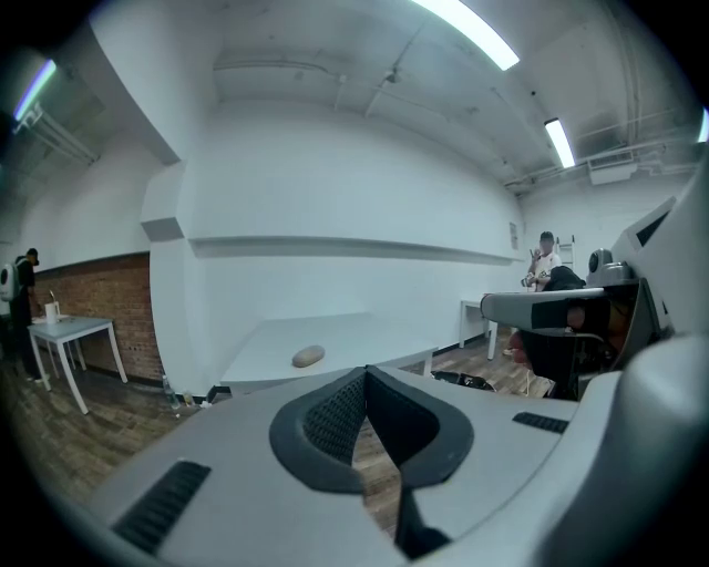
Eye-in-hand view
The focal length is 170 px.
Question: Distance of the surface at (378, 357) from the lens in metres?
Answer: 0.8

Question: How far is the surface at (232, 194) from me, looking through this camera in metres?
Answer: 1.2

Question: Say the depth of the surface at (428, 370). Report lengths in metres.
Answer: 0.9

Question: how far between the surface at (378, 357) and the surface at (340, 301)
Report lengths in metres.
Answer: 1.0

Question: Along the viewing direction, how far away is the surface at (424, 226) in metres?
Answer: 1.9

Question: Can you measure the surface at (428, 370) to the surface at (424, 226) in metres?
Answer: 1.6

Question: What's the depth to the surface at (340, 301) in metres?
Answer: 1.7

